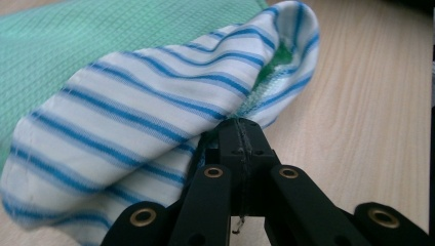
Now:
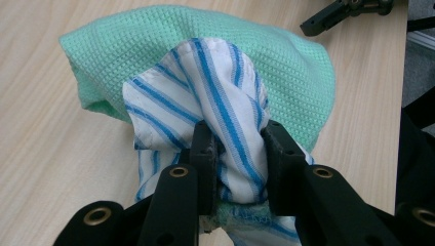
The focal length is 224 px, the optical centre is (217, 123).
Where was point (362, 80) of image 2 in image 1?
[379, 39]
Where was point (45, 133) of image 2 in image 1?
out of view
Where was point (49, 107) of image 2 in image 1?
out of view
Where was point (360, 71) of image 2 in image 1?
[376, 28]
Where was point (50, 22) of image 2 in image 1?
out of view
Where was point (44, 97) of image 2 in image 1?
out of view
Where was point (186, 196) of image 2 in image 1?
on the gripper
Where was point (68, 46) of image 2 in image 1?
out of view
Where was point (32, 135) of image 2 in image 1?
out of view
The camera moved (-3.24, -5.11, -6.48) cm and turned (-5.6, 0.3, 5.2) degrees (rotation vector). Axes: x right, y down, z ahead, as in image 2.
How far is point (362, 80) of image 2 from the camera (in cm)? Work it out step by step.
Same point in image 1: (379, 39)
Lens distortion: small
Corrected for the turn = (379, 39) rotated by (5.6, -0.3, -5.2) degrees = (375, -2)
Parallax in y = -2 − 80 = -82 px
Pixels from centre = -2 − 123 = -125 px
Depth = (focal length × move down − pixels from centre × move ahead) / parallax = (224 × (-5.11) − (-125) × (-6.48)) / (-82) = (-1144.64 − 810) / (-82) = -1954.64 / (-82) = 23.8 cm
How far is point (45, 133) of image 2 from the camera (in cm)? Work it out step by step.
Same point in image 1: out of view, so can't triangulate
Estimated depth ≈ 17.9 cm
